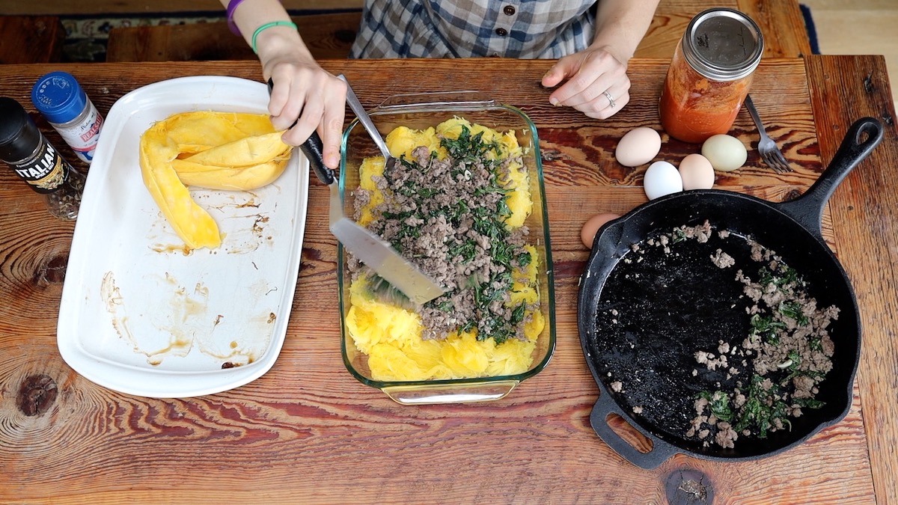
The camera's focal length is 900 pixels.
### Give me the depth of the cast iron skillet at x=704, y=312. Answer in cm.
100 cm

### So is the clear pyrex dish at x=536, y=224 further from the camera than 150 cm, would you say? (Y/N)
N

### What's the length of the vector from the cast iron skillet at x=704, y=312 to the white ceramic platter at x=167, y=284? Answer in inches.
24 in

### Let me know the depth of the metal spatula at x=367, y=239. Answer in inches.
36 in

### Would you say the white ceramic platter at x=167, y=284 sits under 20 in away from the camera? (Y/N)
N

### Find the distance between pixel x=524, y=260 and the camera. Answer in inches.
38 in

